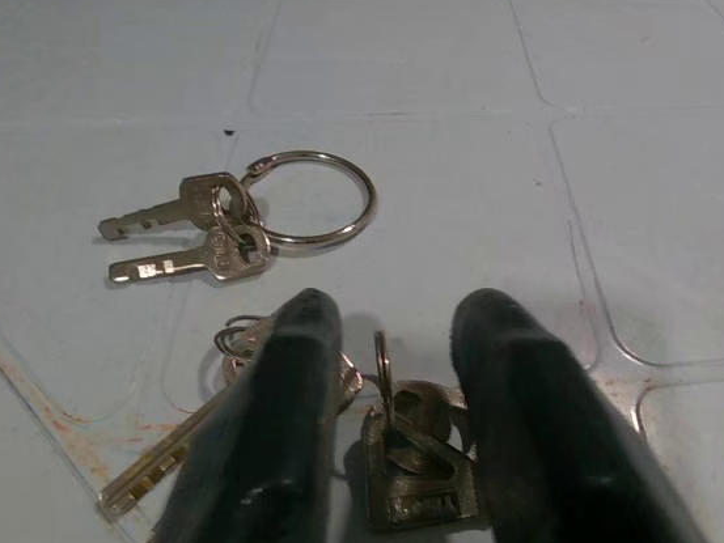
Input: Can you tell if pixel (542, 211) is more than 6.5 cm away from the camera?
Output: Yes
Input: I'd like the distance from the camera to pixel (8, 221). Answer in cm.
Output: 14.5 cm
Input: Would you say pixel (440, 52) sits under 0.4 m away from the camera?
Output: Yes
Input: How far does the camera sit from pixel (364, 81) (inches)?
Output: 7.6 in
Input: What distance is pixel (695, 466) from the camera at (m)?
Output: 0.106 m
